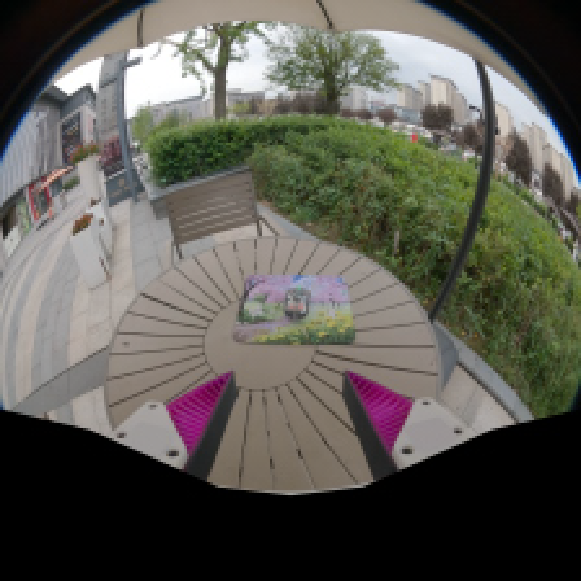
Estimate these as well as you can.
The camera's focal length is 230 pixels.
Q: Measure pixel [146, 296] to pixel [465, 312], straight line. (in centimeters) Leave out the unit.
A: 176.3
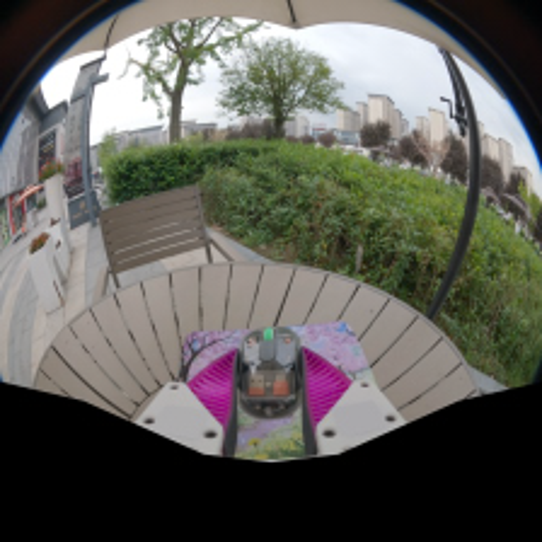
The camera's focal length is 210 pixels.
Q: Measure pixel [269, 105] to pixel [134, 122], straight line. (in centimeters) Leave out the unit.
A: 366.9
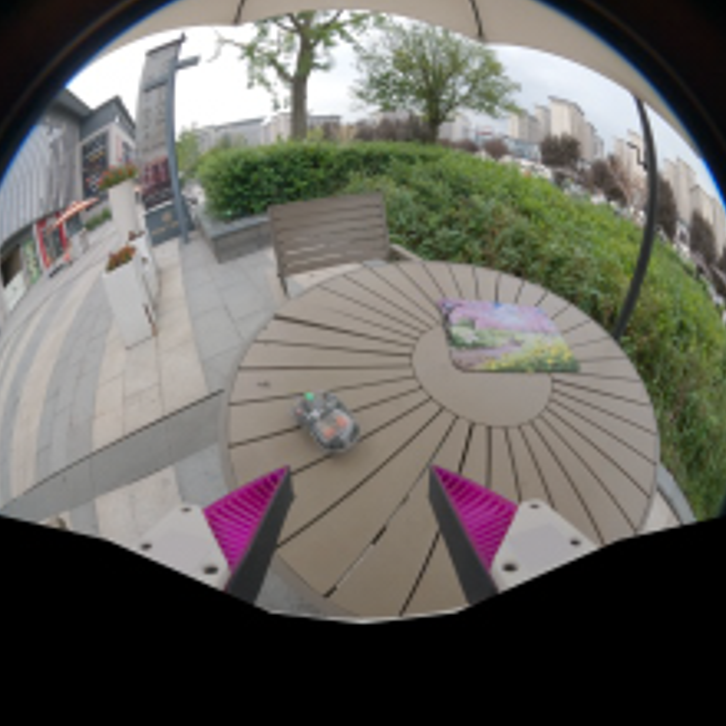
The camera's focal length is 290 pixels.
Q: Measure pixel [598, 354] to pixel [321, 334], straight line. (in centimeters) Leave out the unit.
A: 58.8
